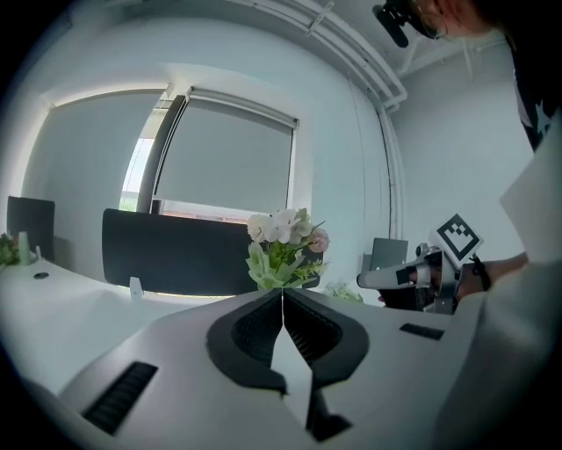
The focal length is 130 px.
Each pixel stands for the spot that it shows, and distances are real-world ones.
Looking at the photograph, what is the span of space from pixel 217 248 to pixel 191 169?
449 millimetres

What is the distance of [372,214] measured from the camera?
0.92m

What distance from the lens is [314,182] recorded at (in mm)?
629

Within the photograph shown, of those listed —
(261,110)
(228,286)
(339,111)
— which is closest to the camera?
(228,286)

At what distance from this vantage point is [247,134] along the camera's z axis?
0.66m

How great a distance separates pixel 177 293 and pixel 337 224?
0.77m

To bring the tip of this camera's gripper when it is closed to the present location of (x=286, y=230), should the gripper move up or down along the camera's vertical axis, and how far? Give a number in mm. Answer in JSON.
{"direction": "up", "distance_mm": 45}

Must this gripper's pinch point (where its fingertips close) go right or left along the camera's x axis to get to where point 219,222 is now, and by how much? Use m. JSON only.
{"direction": "left", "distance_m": 0.185}

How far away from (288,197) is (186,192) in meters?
0.54

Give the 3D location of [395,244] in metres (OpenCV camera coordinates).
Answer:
(0.913, 0.161, 0.856)

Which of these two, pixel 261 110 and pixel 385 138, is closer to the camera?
pixel 261 110

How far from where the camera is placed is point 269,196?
28.42 inches

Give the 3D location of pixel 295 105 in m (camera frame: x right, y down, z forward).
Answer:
(0.091, -0.736, 0.656)

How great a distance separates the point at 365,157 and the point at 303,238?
1112 mm

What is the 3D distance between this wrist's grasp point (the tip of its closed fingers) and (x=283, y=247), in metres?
0.08

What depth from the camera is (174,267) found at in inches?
12.21

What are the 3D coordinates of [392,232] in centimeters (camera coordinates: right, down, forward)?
(110.7, 7.8, 108.0)

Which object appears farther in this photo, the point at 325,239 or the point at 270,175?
the point at 270,175

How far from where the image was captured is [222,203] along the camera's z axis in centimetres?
61.2

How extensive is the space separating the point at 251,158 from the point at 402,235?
151.1 cm

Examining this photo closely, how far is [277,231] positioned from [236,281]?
30.0cm

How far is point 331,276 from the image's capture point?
2.256 feet

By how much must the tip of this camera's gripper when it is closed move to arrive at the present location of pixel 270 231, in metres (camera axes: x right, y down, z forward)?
(-0.023, -0.044, 0.072)

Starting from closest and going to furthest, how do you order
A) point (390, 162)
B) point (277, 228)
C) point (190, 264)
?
point (277, 228) → point (190, 264) → point (390, 162)

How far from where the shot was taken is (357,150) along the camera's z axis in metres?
0.85

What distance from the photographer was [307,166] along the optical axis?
658mm

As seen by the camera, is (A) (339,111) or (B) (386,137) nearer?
(A) (339,111)
